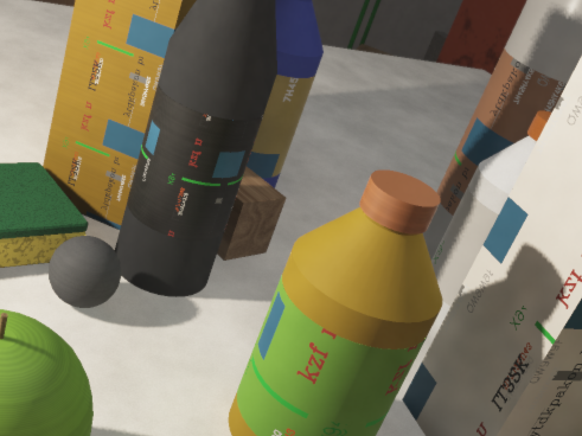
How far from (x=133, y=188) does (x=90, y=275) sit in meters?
0.067

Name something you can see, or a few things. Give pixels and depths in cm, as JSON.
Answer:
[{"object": "ball", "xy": [84, 271], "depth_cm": 41.9}, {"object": "bottle", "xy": [340, 337], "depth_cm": 34.4}]

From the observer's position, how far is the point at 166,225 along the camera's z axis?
1.498 feet

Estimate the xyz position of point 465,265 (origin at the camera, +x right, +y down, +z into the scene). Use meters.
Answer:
(0.108, 0.030, 0.537)

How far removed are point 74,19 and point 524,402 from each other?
12.49 inches

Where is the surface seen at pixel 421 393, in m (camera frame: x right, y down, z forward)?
(0.069, 0.094, 0.453)

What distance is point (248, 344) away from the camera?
0.465 meters

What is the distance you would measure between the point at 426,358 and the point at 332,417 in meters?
0.105

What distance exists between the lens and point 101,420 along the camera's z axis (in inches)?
14.76

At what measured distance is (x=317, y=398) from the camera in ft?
1.177

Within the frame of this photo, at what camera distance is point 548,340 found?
1.242 feet

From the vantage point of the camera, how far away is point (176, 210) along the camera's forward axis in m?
0.452

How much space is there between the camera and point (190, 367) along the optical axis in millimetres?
430

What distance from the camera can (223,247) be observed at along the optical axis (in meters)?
0.534
